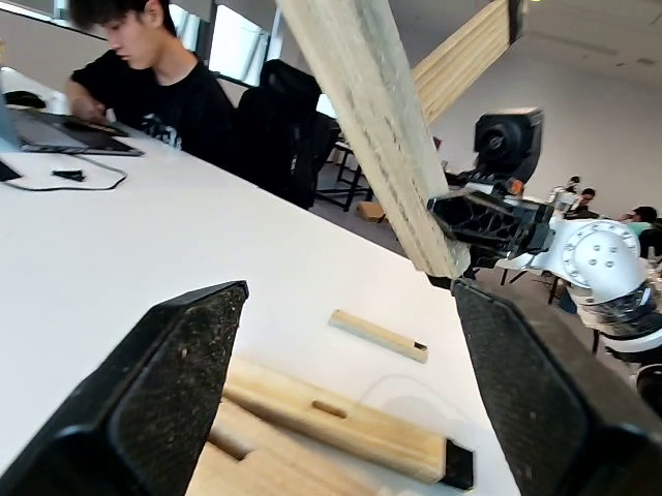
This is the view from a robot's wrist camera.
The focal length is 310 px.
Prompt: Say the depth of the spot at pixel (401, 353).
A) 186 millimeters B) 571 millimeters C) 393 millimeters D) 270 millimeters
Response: C

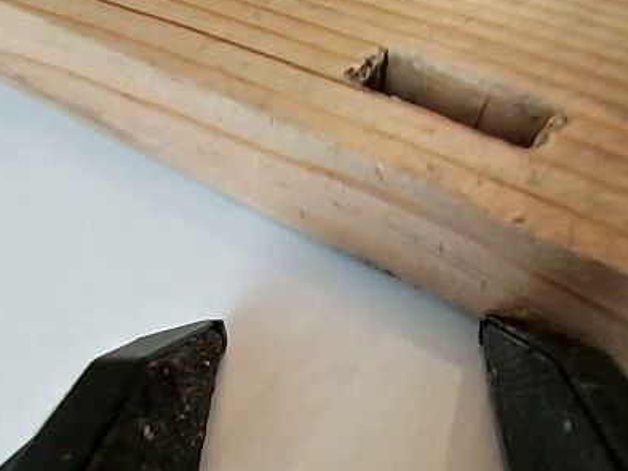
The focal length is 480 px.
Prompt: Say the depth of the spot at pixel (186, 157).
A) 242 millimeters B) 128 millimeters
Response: B

